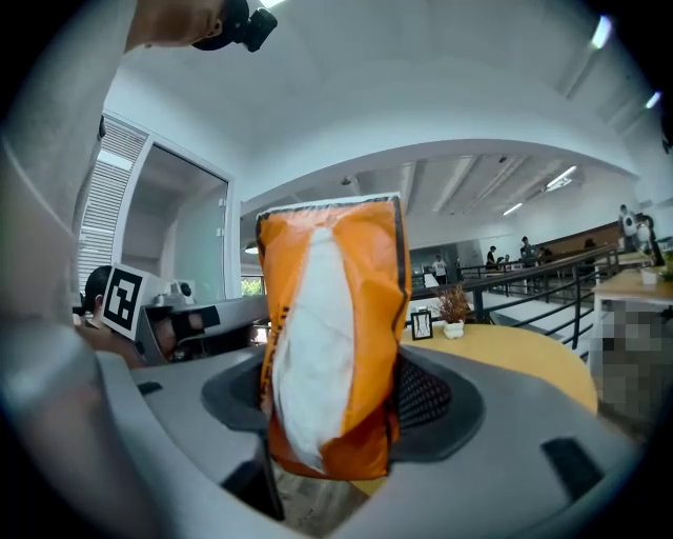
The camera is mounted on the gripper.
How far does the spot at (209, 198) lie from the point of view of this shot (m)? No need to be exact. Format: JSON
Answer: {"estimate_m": 1.09}
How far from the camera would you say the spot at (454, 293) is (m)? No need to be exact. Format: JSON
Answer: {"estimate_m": 0.63}
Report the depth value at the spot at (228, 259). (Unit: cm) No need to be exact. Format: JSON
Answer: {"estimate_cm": 116}
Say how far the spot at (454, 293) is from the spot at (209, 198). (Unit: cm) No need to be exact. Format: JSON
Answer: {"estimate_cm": 187}
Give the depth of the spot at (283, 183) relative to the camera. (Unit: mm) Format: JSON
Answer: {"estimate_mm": 1187}
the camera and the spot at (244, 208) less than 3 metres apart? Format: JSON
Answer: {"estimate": true}
